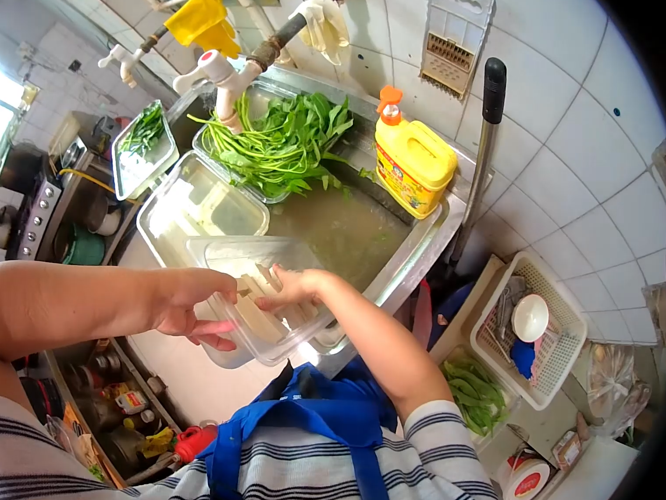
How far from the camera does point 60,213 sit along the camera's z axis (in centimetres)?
87.9

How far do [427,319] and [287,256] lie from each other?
0.407 meters

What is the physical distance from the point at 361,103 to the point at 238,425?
0.584m

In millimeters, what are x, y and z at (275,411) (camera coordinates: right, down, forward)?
(-52, 165, 236)

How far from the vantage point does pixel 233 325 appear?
244 millimetres

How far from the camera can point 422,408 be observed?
260 millimetres

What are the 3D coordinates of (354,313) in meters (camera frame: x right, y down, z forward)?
(0.030, 0.084, 0.351)

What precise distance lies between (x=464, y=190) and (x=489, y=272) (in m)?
0.372

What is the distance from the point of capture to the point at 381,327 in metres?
0.333

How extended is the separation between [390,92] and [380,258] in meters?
0.420

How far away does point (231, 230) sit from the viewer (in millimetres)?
588

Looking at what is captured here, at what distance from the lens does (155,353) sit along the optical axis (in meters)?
1.419

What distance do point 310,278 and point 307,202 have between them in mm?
395

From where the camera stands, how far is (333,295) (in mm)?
362

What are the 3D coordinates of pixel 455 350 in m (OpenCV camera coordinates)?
(0.372, 0.283, 0.694)

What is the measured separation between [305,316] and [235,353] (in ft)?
0.610

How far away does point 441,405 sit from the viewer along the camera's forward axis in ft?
0.840

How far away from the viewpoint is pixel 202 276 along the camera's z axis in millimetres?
218
